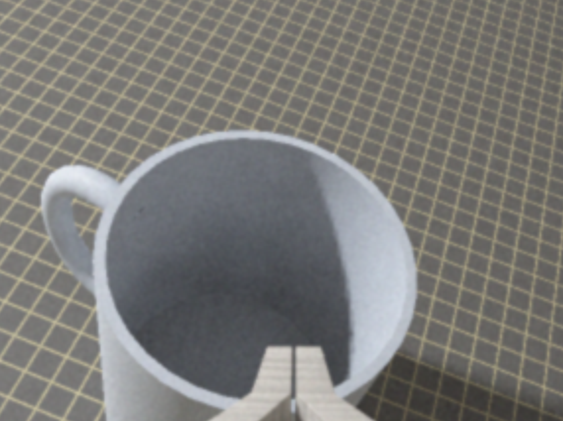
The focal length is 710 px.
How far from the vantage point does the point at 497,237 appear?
0.348m

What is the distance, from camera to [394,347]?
0.185 m

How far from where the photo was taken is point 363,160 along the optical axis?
0.361 meters

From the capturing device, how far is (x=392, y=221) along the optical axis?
0.682 feet

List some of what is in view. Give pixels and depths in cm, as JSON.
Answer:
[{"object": "mug", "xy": [231, 278], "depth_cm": 28.9}]

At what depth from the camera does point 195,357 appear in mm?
282

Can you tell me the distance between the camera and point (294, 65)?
0.392 meters
